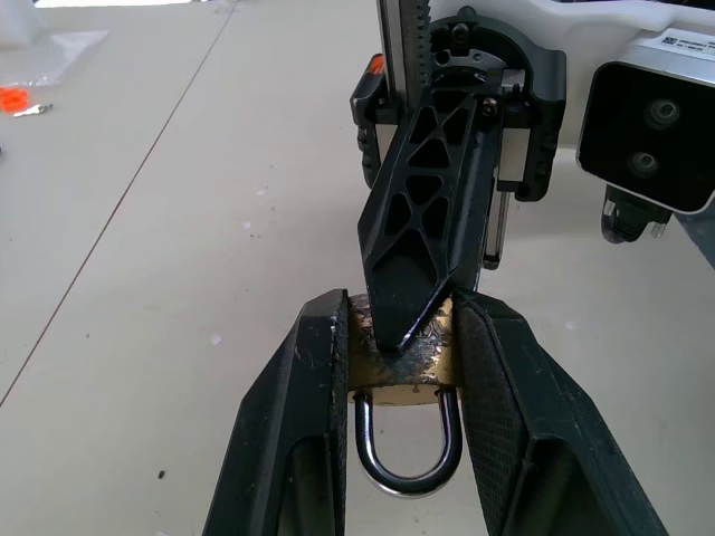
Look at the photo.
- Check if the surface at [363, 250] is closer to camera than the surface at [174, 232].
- yep
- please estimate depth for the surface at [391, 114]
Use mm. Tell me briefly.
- Close to 132 millimetres.
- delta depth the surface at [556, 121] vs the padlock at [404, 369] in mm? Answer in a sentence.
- Depth difference is 37 millimetres.
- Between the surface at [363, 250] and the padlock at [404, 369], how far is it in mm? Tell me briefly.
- Best guess: 30 millimetres.
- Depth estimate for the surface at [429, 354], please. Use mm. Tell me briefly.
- 88 millimetres or so.
